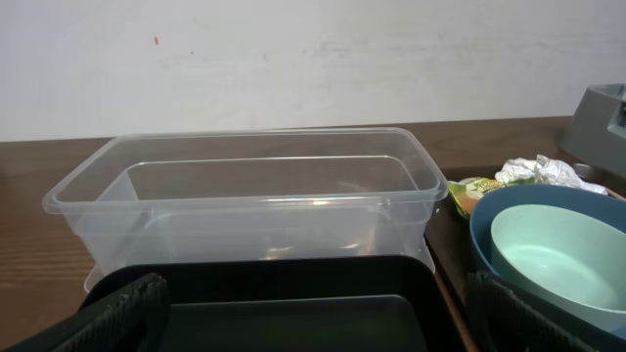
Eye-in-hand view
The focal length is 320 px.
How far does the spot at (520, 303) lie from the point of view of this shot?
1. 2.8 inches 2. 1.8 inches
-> 1
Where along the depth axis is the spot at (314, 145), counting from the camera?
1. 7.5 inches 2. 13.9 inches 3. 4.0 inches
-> 2
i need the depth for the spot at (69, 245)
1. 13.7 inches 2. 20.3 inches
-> 1
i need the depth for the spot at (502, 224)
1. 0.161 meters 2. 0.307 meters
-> 2
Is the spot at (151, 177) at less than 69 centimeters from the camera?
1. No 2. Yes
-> 2
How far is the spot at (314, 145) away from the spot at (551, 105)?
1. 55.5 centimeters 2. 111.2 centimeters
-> 1
